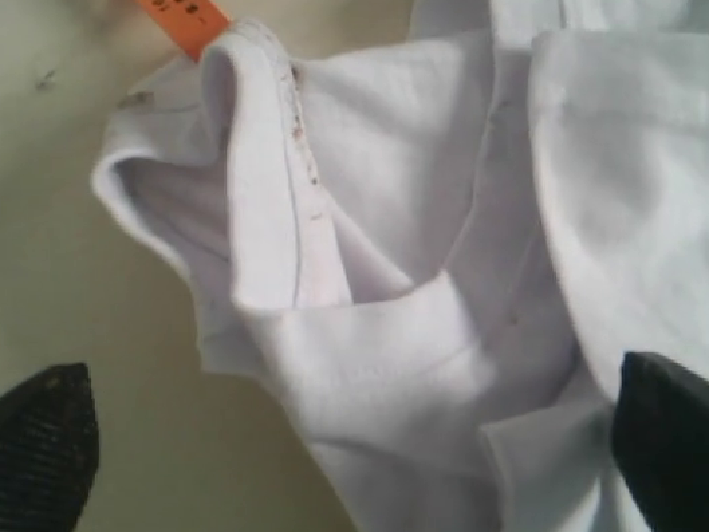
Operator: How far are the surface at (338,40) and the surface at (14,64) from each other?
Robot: About 8.6 centimeters
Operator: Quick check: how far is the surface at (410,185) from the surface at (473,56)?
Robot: About 3.6 centimeters
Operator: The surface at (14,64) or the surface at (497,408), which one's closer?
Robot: The surface at (497,408)
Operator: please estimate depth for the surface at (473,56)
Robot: About 16.4 centimeters
